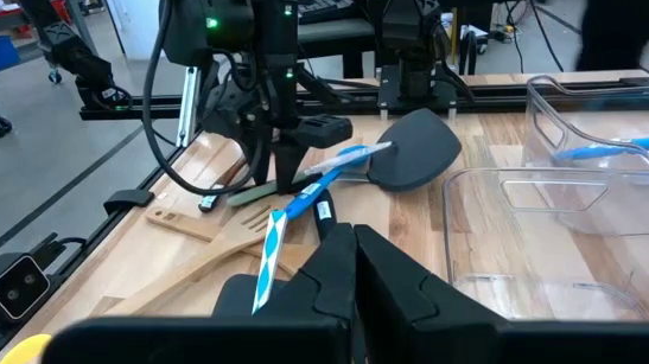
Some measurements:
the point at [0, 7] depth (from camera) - 349.9 centimetres
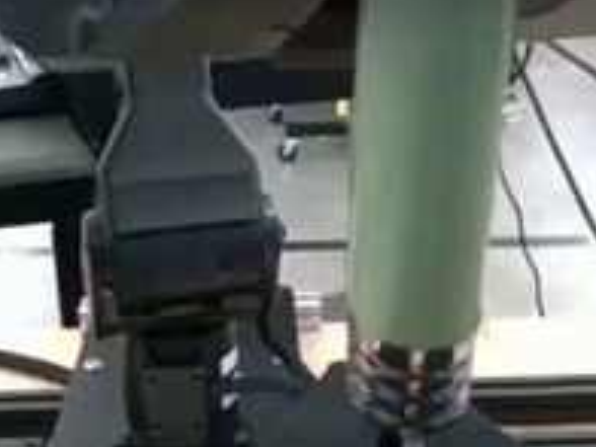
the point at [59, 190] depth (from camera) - 77.2 centimetres
